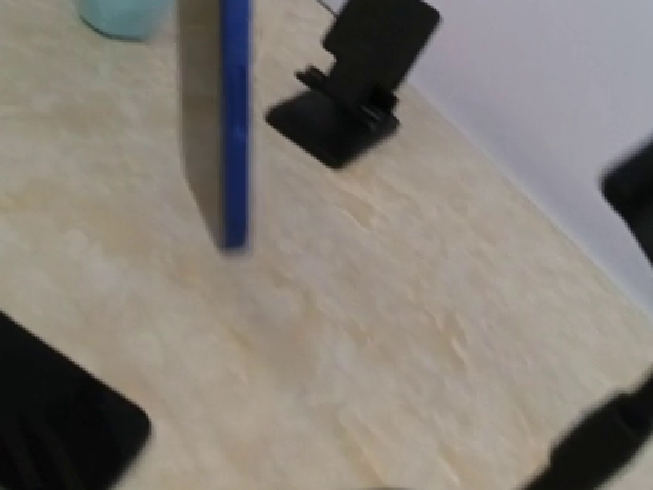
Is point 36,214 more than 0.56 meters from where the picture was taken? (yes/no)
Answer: no
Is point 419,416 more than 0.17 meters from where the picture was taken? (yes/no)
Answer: yes
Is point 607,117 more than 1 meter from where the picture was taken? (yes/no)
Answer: no
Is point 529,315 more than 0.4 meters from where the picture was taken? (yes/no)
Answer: yes
